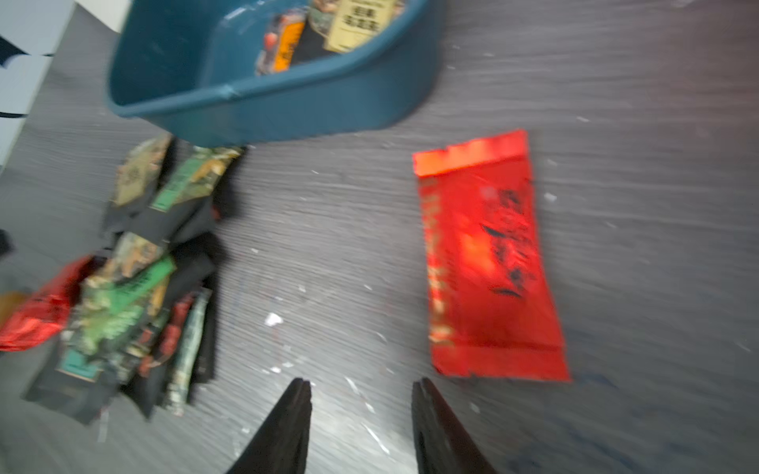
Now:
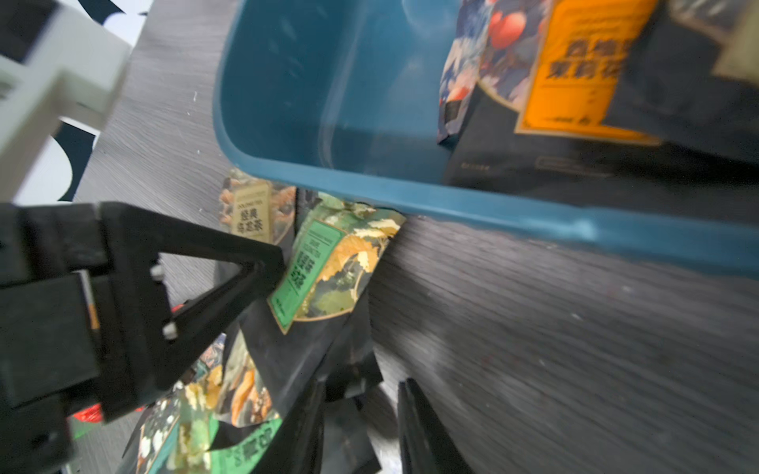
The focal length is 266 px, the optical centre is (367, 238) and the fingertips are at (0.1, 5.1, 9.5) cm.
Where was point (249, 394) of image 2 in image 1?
[136, 259]
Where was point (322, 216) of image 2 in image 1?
[195, 156]
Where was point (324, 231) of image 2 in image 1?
[195, 162]
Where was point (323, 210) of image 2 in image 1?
[197, 154]
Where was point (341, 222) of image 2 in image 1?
[206, 156]
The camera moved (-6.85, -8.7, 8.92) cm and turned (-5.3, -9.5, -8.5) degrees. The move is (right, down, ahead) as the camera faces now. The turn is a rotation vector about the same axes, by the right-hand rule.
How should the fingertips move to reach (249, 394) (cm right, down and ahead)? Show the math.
In image 1: (136, 259)
Lens distortion: small
Without the rotation = (136, 259) rotated by (5.3, 9.5, 8.5) degrees = (205, 206)
Parallax in y = 206 − 394 = -188 px
Pixels from centre = 206 − 238 = -32 px
Depth = (focal length × move down − pixels from centre × move ahead) / parallax = (266 × (-8.7) − (-32) × 8.92) / (-188) = (-2314.2 − (-285.44)) / (-188) = -2028.76 / (-188) = 10.8 cm
Right of the camera ≈ -4.7 cm
Down from the camera ≈ 6.0 cm
Offset = (right, down, depth) − fingertips = (-4.7, 6.0, 10.8) − (0.1, 5.1, 9.5) = (-4.8, 0.9, 1.3) cm
If I closed now, would that point be between the fingertips? maybe
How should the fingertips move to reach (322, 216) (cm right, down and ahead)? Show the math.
In image 1: (195, 156)
Lens distortion: small
Without the rotation = (195, 156) rotated by (5.3, 9.5, 8.5) degrees = (262, 116)
Parallax in y = 116 − 216 = -100 px
Pixels from centre = 116 − 238 = -122 px
Depth = (focal length × move down − pixels from centre × move ahead) / parallax = (266 × (-8.7) − (-122) × 8.92) / (-100) = (-2314.2 − (-1088.24)) / (-100) = -1225.96 / (-100) = 12.3 cm
Right of the camera = (x − centre x) × depth / focal length = (322 − 367) × 12.3 / 266 = -2.1 cm
Down from the camera = (y − centre y) × depth / focal length = (216 − 238) × 12.3 / 266 = -1.0 cm
Offset = (right, down, depth) − fingertips = (-2.1, -1.0, 12.3) − (0.1, 5.1, 9.5) = (-2.2, -6.1, 2.8) cm
If I closed now, would that point be between the fingertips? no
